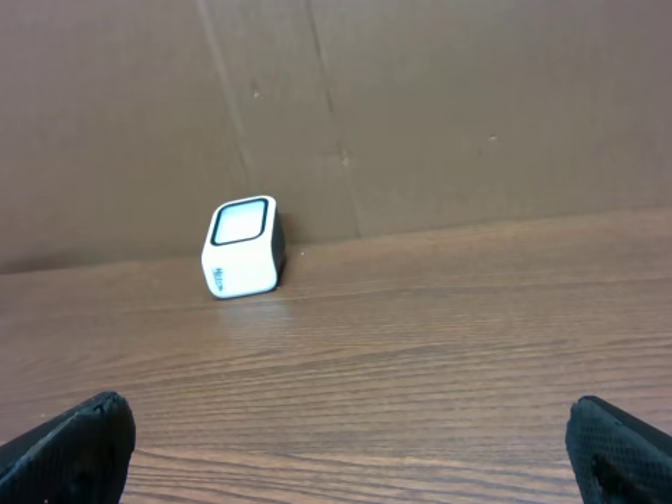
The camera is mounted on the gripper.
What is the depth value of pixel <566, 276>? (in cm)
Approx. 44.8 centimeters
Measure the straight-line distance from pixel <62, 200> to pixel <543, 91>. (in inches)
Approx. 30.1 inches
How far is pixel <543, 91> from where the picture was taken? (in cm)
Approx. 51.6 centimeters
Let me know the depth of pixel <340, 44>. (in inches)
Approx. 21.7 inches
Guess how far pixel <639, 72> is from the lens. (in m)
Approx. 0.483 meters
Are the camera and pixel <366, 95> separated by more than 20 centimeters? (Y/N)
Y
